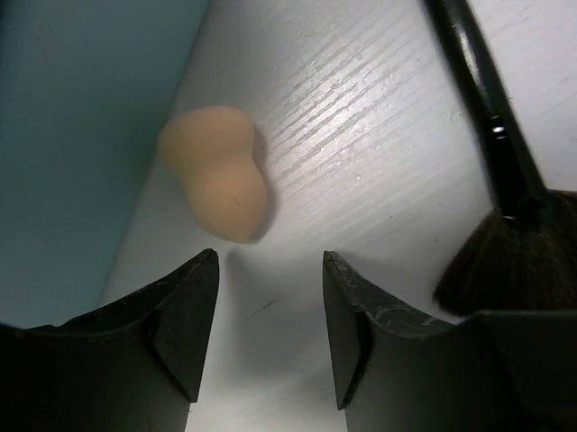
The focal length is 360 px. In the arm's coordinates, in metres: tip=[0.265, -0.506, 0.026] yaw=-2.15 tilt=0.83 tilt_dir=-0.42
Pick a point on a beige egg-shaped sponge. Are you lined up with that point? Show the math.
Beige egg-shaped sponge: pixel (216, 175)
Going straight down, the gripper lands at: (274, 254)
Gap right in the picture ≈ -0.017 m
Gap up in the picture ≈ 0.034 m
Picture right, in the arm's axes = (cos(yaw), sin(yaw)) = (cos(-2.15), sin(-2.15)) = (-0.547, -0.837)
Picture up, in the arm's axes = (-sin(yaw), cos(yaw)) = (0.837, -0.547)
Move = gap right × picture right + gap up × picture up = -0.017 × (-0.547, -0.837) + 0.034 × (0.837, -0.547) = (0.038, -0.004) m
New position = tip + move = (0.265, -0.506) + (0.038, -0.004) = (0.303, -0.510) m
Distance to move = √(0.038² + (-0.004)²) = 0.038 m
Lined up (within 0.02 m)? 0.038 ≥ 0.02, so no
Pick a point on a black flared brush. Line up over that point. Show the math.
Black flared brush: pixel (505, 154)
Going straight down, the gripper lands at: (274, 254)
Gap right in the picture ≈ 0.090 m
Gap up in the picture ≈ 0.042 m
Picture right, in the arm's axes = (cos(yaw), sin(yaw)) = (cos(-2.15), sin(-2.15)) = (-0.547, -0.837)
Picture up, in the arm's axes = (-sin(yaw), cos(yaw)) = (0.837, -0.547)
Move = gap right × picture right + gap up × picture up = 0.090 × (-0.547, -0.837) + 0.042 × (0.837, -0.547) = (-0.014, -0.098) m
New position = tip + move = (0.265, -0.506) + (-0.014, -0.098) = (0.251, -0.604) m
Distance to move = √((-0.014)² + (-0.098)²) = 0.099 m
Lined up before the move (within 0.02 m)? 0.099 ≥ 0.02, so no
